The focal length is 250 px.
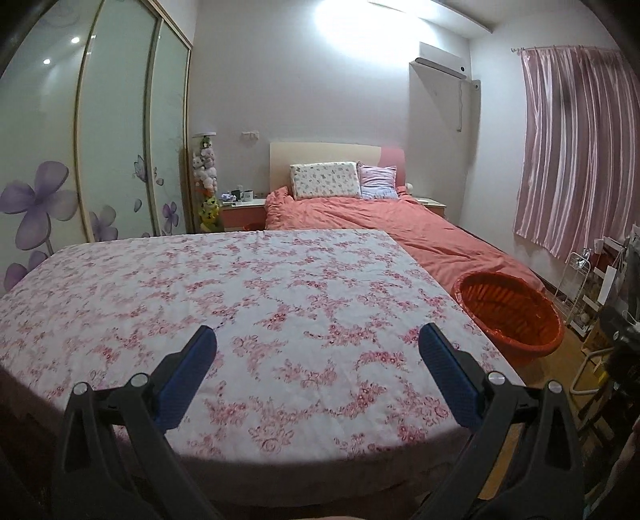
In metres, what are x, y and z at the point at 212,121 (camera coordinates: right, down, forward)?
(-1.073, -1.416, 2.023)

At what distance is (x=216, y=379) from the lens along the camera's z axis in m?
0.23

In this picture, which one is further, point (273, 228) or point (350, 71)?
point (350, 71)

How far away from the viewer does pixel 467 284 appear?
1.582 ft

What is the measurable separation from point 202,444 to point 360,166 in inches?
100.89

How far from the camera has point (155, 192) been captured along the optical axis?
4.902ft

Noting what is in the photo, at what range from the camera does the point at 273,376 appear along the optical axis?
0.24 metres

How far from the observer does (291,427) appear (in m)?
0.19

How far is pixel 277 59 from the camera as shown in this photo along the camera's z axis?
1.87 metres

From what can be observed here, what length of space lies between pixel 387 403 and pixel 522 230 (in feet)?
9.37

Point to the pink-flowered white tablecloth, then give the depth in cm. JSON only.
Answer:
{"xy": [256, 288], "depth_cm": 40.3}

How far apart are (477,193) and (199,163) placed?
329.3cm

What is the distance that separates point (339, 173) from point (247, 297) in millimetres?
2139

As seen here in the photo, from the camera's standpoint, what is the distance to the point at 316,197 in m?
2.22

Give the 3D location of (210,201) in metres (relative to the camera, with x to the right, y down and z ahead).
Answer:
(-1.044, -0.578, 2.174)

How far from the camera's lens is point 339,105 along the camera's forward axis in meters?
2.21

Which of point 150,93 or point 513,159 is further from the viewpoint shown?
point 513,159

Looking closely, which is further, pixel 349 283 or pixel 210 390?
pixel 349 283
